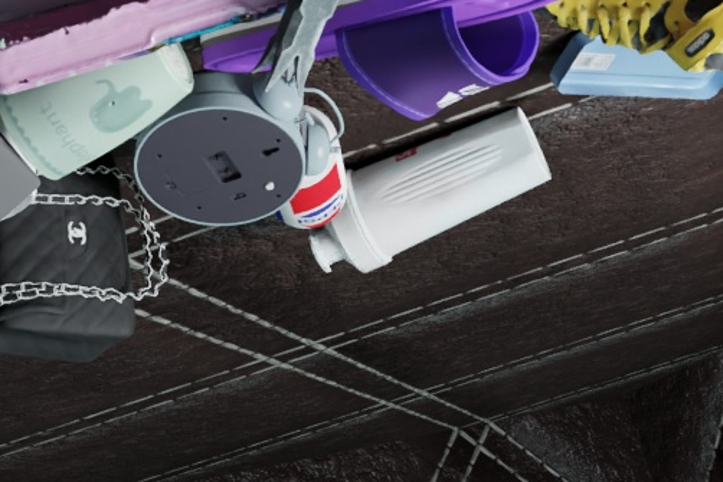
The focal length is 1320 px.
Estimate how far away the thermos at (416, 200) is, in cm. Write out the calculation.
Edge pixels: (310, 247), (536, 135)
True size parallel to the image plane ≈ 23.0 cm
Apparent size = √((536 - 310)² + (247 - 135)²) = 252 px
Depth = focal length × true size / apparent size = 1320 × 23.0 / 252 = 120.5 cm
